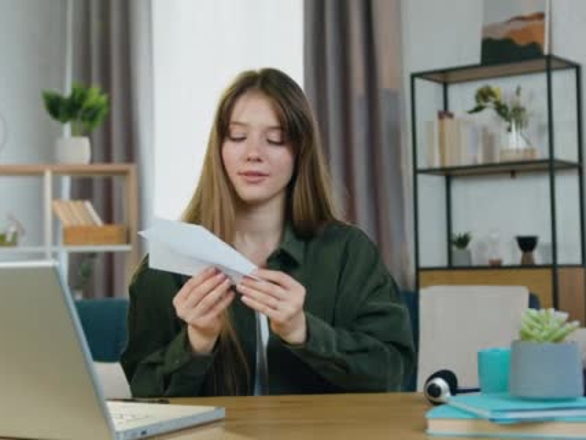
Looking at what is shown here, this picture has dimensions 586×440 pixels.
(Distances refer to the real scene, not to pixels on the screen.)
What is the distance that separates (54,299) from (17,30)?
513 cm

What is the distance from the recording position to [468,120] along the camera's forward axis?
4552 mm

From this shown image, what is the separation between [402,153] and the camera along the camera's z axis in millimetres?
4849

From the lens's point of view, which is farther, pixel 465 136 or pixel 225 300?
pixel 465 136

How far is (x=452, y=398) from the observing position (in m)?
1.34

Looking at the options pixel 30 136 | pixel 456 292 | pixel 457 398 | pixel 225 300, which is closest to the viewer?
pixel 457 398

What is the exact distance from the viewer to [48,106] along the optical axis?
503cm

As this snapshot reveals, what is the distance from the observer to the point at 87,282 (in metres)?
5.64

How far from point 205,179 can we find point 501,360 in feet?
2.63

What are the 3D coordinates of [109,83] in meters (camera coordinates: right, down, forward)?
(-0.97, -0.72, 5.87)

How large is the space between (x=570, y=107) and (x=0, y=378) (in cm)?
360

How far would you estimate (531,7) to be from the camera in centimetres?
452

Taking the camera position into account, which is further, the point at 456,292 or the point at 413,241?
the point at 413,241

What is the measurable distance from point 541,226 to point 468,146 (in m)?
0.45

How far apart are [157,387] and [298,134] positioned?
51 centimetres

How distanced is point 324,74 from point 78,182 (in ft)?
5.32

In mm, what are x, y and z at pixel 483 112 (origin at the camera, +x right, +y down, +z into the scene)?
(797, -450, 4695)

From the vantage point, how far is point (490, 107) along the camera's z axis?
4629mm

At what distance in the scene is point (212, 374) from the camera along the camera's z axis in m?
1.93

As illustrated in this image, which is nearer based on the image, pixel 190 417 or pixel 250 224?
pixel 190 417

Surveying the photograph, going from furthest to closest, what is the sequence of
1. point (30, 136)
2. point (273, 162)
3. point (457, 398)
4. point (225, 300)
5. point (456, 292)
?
1. point (30, 136)
2. point (456, 292)
3. point (273, 162)
4. point (225, 300)
5. point (457, 398)

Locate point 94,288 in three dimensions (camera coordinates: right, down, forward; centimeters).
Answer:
(-103, 35, 575)

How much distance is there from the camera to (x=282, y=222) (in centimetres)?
206
